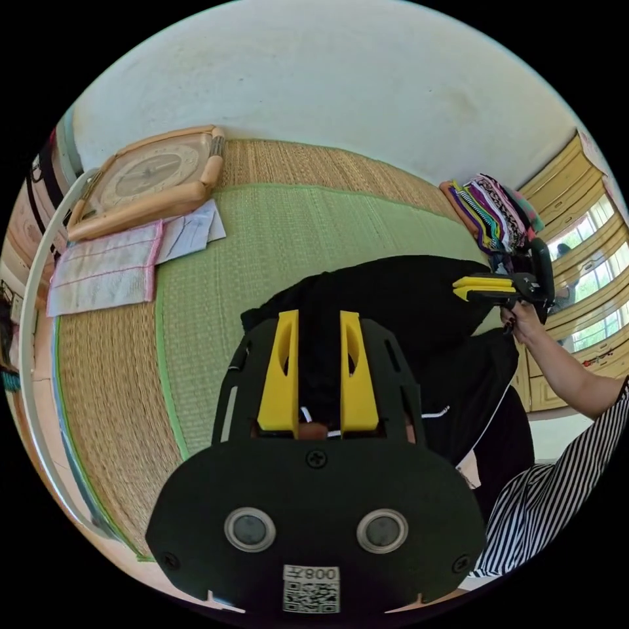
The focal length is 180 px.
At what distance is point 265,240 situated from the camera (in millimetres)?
348

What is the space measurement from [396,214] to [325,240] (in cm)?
34.2

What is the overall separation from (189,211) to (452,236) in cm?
99.7

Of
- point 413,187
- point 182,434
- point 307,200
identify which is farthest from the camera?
point 413,187

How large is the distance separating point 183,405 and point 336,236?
45.4 cm

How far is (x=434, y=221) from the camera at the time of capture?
2.124 ft

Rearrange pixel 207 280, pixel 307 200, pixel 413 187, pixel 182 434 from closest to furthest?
pixel 182 434
pixel 207 280
pixel 307 200
pixel 413 187

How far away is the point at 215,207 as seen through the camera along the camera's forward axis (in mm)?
326

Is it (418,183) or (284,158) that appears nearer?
(284,158)

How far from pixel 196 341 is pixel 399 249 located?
0.538 meters

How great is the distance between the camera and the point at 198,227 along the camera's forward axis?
29.9cm

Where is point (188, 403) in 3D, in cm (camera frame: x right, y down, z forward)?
(-20.0, 12.8, 22.5)

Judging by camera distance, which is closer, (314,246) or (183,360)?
(183,360)

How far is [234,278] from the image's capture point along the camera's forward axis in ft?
1.009

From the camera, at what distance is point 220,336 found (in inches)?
10.73

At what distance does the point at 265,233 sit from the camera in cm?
35.3

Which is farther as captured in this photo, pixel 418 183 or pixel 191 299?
pixel 418 183

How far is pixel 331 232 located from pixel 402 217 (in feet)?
1.083

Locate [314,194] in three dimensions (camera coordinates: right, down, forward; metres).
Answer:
(-0.012, -0.340, 0.434)

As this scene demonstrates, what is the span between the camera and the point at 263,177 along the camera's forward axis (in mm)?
402

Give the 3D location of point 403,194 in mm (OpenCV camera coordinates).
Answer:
(355, -524, 620)

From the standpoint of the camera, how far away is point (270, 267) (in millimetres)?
336

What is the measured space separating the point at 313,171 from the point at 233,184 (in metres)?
0.261
